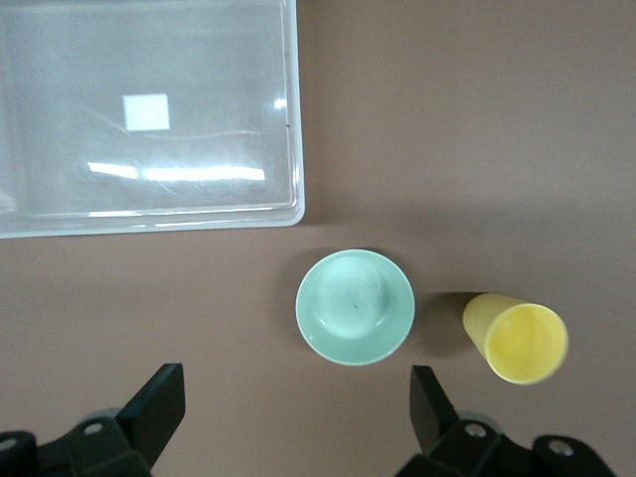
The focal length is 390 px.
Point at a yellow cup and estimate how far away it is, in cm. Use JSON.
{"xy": [520, 335], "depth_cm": 40.3}
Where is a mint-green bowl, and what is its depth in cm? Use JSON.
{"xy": [354, 300], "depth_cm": 43.1}
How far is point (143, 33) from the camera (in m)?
0.39
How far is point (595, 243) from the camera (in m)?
0.43
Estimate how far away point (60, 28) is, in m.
0.39
